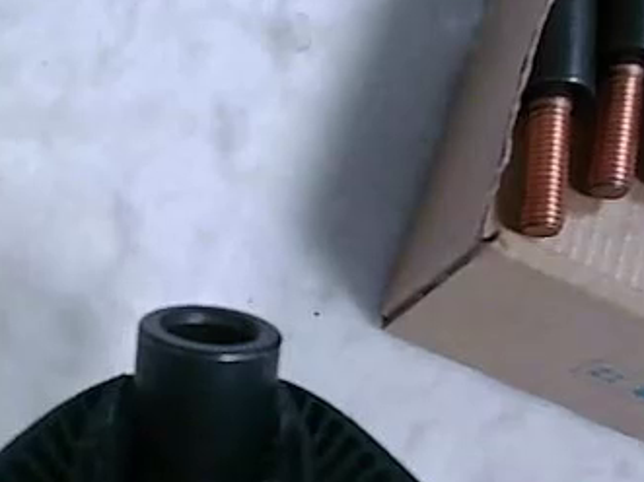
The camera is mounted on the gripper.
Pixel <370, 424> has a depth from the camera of 18.1 cm.
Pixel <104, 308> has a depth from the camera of 18.0 cm.
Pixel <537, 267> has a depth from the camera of 14.3 cm.
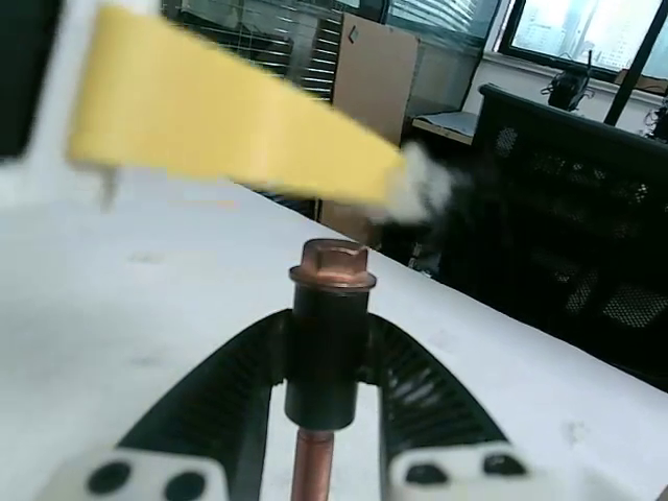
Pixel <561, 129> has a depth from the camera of 46.7 cm.
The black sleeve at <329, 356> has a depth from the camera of 11.3 cm.
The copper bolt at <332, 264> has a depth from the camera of 12.0 cm.
